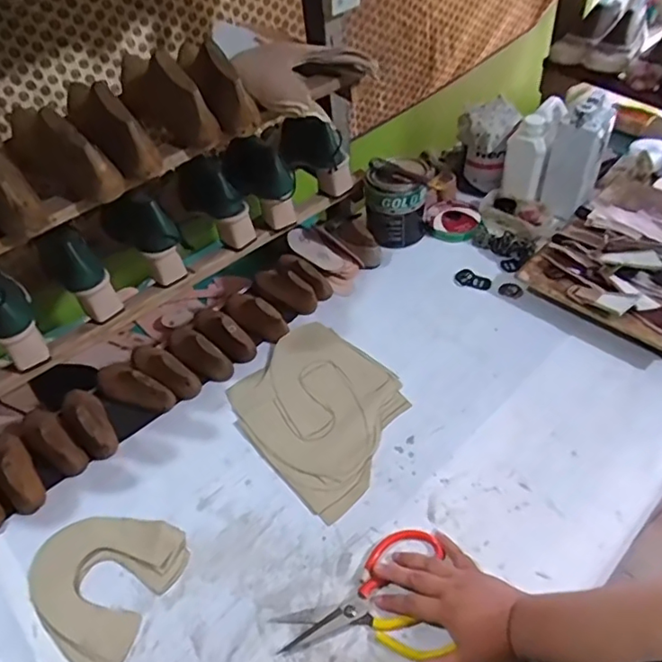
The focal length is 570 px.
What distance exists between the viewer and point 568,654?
20.66 inches

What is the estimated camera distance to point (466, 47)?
1535 millimetres

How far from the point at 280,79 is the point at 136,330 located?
0.611 m

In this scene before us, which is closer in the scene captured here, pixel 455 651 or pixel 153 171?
pixel 455 651

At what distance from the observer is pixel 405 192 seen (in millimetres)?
963

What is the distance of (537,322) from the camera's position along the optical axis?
89.6 centimetres

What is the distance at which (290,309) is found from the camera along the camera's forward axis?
0.947 m

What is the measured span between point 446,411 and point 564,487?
176 mm

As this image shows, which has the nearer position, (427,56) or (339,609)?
(339,609)

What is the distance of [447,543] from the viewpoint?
67.3cm

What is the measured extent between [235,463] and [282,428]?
0.081 m

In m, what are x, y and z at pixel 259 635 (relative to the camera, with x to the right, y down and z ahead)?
(-0.079, 0.338, 0.630)

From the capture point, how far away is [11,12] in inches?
32.82

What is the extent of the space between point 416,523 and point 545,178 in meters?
0.660

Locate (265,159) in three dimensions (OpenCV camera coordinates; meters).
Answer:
(-0.099, -0.261, 0.862)

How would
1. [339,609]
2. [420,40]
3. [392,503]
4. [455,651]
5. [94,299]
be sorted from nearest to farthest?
[455,651], [339,609], [392,503], [94,299], [420,40]

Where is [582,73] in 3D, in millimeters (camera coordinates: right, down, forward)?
(529, -542, 1191)

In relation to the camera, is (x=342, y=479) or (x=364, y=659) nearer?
(x=364, y=659)

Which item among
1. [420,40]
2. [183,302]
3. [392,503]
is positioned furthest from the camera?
[420,40]

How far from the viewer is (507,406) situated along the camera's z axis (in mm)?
784

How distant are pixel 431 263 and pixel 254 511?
52.7cm

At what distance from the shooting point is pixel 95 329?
2.732 feet

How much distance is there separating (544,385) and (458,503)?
21.6 cm
